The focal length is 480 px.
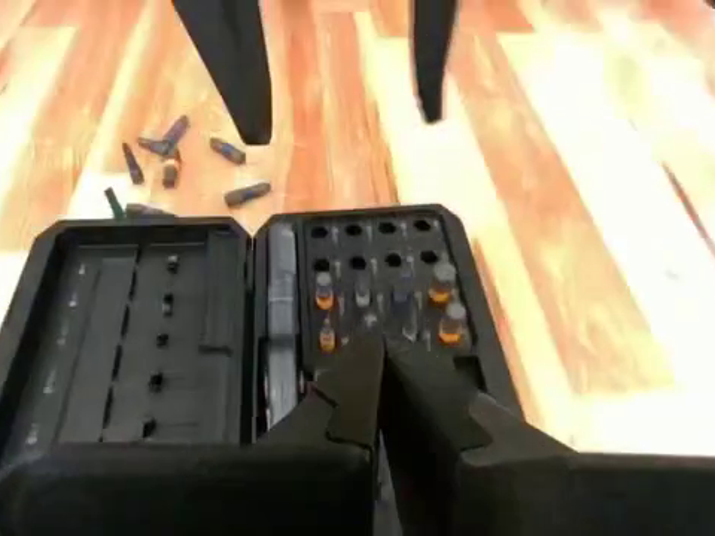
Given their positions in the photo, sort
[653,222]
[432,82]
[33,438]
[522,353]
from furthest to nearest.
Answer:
[653,222], [522,353], [33,438], [432,82]

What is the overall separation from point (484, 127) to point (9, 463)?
0.287m

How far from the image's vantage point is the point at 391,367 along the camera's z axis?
85mm

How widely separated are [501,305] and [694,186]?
0.146 metres

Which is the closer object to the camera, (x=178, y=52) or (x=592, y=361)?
(x=592, y=361)

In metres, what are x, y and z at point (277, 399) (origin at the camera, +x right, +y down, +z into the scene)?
(-0.028, 0.046, 0.168)

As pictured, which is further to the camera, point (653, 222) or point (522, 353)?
point (653, 222)

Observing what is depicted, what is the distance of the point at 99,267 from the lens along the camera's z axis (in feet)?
0.681

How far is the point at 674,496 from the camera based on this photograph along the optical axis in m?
0.036

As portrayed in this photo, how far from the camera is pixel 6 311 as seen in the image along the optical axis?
182 millimetres

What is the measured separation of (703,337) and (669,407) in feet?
0.137

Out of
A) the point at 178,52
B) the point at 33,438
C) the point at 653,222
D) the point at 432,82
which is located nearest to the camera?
the point at 432,82

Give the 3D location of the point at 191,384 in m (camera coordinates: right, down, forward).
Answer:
(-0.062, 0.044, 0.175)

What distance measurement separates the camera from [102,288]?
202mm

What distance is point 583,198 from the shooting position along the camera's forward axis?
10.42 inches

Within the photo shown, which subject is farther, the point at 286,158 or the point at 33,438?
the point at 286,158

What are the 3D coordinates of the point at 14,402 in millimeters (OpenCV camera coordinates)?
(-125, 49, 165)

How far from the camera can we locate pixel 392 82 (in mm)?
322

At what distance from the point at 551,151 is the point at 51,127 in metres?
0.297

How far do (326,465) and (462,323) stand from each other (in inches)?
6.50

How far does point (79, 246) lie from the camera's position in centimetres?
21.3

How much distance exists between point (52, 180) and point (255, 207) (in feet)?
0.372

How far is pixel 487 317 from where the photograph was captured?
19.5 centimetres
